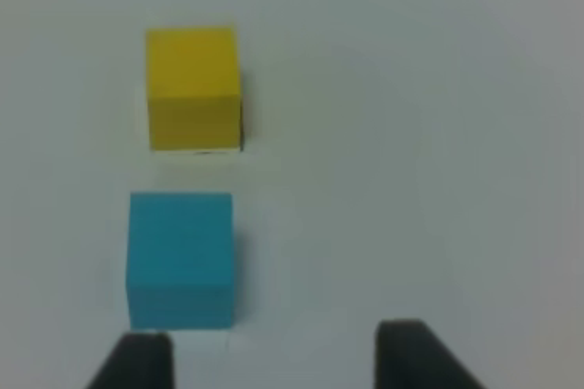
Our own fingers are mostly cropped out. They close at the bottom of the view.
Prompt: find the forward offset of the yellow cube from the fingertips along the approach axis
Give it in centimetres. A rough figure will do. Write numbers in words.
Response: twenty-eight centimetres

Prompt: For the next grasp on the yellow cube, shift left or shift right?
Response: left

